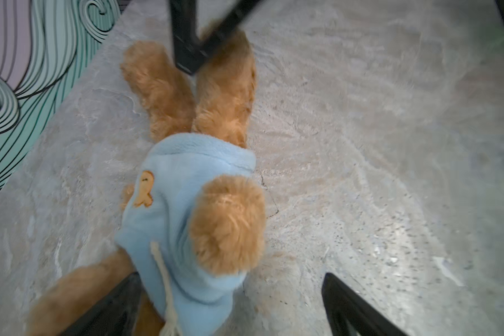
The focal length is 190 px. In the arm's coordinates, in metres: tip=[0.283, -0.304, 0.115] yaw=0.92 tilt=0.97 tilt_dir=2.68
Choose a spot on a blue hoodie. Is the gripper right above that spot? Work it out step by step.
Blue hoodie: pixel (170, 180)
Where the gripper would land: (258, 279)
Gap right in the image: about -0.045 m
Gap up in the image: about 0.061 m
Image right, in the arm's axes = (cos(yaw), sin(yaw)) = (cos(0.92), sin(0.92)) = (0.606, 0.796)
Image up, in the arm's axes = (-sin(yaw), cos(yaw)) = (-0.796, 0.606)
Move = gap right * image right + gap up * image up = -0.045 * (0.606, 0.796) + 0.061 * (-0.796, 0.606) = (-0.076, 0.001) m
New position = tip + move = (0.283, -0.304) + (-0.076, 0.001) = (0.207, -0.303) m
Length of the move = sqrt((-0.076)^2 + 0.001^2) = 0.076 m
Lined up (within 0.02 m)? 0.076 >= 0.02, so no
